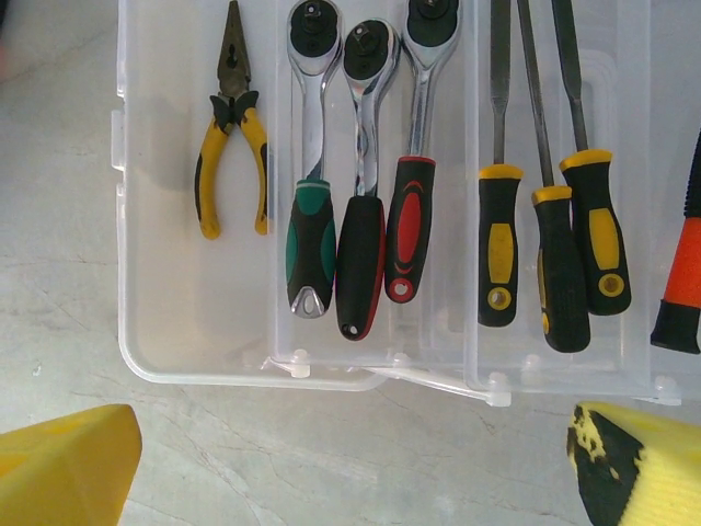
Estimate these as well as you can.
### Does hugging the right side of the frame give less or more clearance from the orange-and-black handle at (x=685, y=275) than hugging the left side?
less

### Which way should the camera pan to push the orange-and-black handle at (x=685, y=275) further from the centre of the view, right or left?
left

